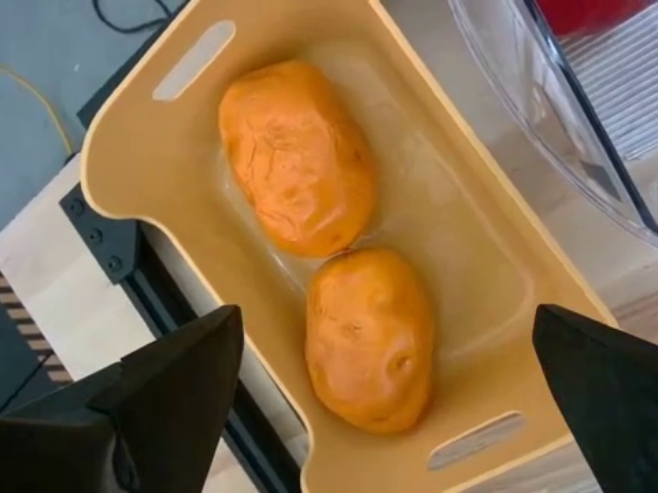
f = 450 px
The camera sees pixel <584, 327> at a depth of 9 centimetres.
Relative to the camera, pixel <359, 186> sits at a depth of 19 centimetres.
Of the orange-yellow bin @ <125, 151> and pixel <215, 348>, the camera is farther from the orange-yellow bin @ <125, 151>.
The camera is separated from pixel <224, 451> by 30 centimetres.
The estimated depth of pixel <414, 140> from the camera is 22 centimetres.
Measured from the camera, pixel <531, 228> is 14 centimetres away.
Pixel <477, 93> sits 21 centimetres from the camera.
As the crow flies, the orange-yellow bin @ <125, 151> to pixel <477, 93> is 17 centimetres.
